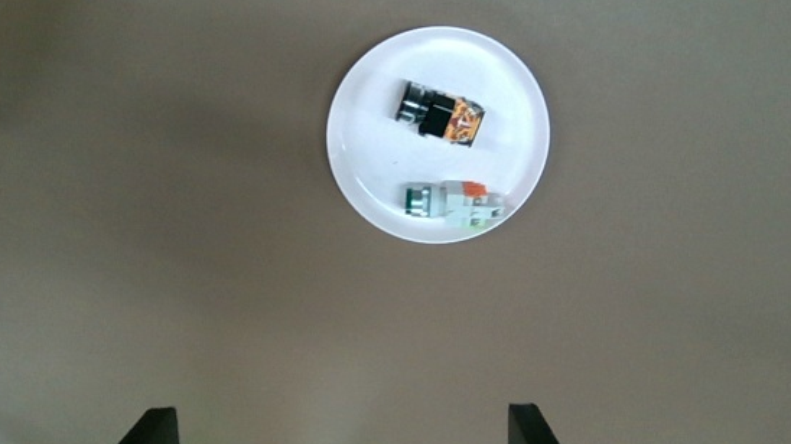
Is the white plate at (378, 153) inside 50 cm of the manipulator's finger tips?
Yes
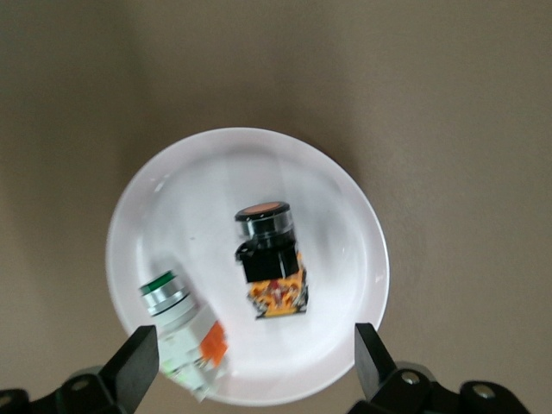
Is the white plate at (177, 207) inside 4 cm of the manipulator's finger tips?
No
